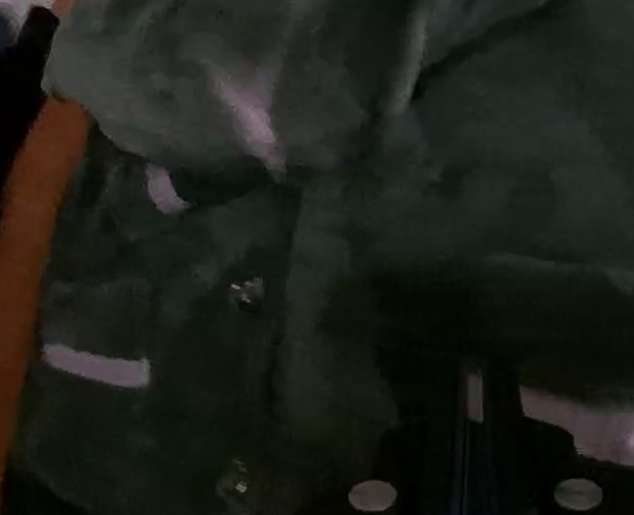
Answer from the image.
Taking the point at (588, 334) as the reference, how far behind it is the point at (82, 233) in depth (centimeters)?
approximately 24 cm
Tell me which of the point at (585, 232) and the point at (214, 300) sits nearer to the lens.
the point at (585, 232)
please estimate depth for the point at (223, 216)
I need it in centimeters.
approximately 33 cm
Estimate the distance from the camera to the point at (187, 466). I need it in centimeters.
approximately 29 cm
